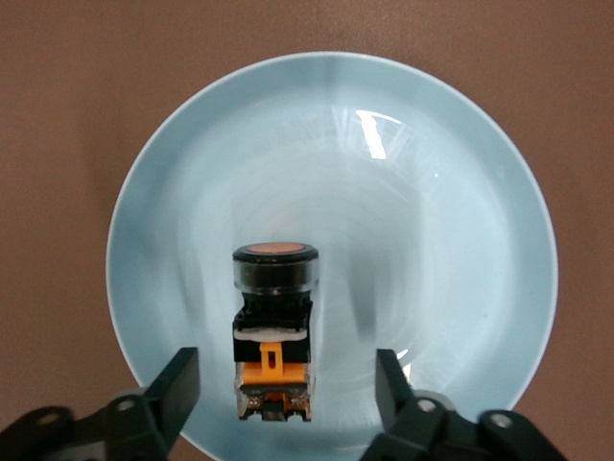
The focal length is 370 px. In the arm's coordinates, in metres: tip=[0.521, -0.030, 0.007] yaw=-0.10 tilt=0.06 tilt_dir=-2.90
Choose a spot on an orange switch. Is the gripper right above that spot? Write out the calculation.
Orange switch: at (274, 327)
Spot straight below the gripper: (286, 375)
Gap right in the image ≈ -0.001 m
Gap up in the image ≈ 0.030 m
Image right, in the arm's axes = (cos(yaw), sin(yaw)) = (cos(-0.10), sin(-0.10)) = (0.995, -0.100)
Image up, in the arm's axes = (-sin(yaw), cos(yaw)) = (0.100, 0.995)
Move = gap right × image right + gap up × image up = -0.001 × (0.995, -0.100) + 0.030 × (0.100, 0.995) = (0.002, 0.030) m
Goal = tip + move = (0.521, -0.030) + (0.002, 0.030) = (0.523, 0.000) m
Length of the move = √(0.002² + 0.030²) = 0.030 m
Lined up (within 0.02 m)? 0.030 ≥ 0.02, so no
